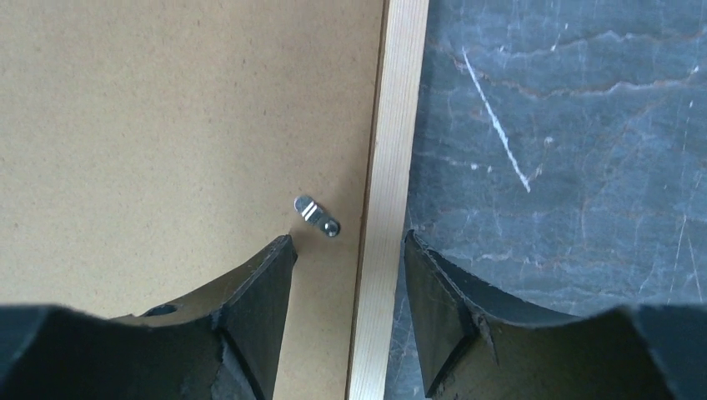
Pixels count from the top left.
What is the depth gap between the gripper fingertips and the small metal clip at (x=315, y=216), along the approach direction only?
about 1.3 cm

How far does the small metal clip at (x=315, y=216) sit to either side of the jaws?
left 1.4 cm

